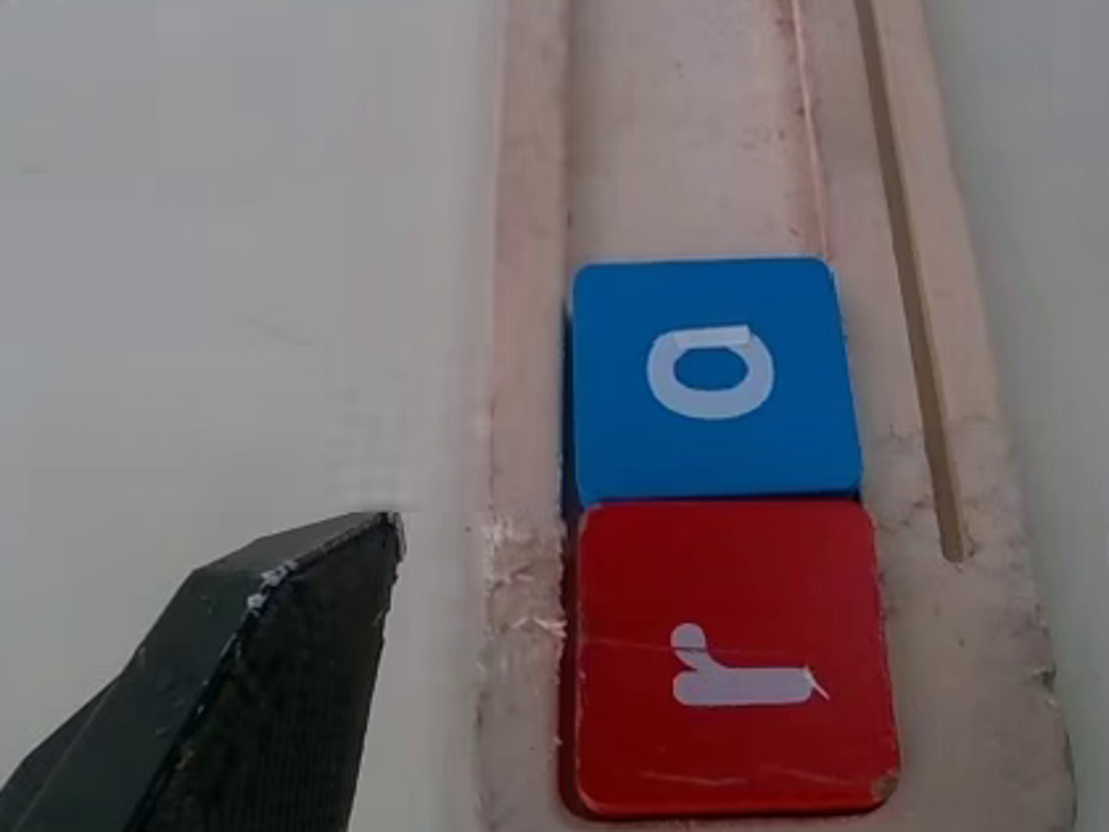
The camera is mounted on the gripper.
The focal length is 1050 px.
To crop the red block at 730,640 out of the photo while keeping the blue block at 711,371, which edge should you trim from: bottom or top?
Bottom.
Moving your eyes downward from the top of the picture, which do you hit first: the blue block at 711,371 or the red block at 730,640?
The blue block.
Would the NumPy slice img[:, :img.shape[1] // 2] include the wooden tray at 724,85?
No.
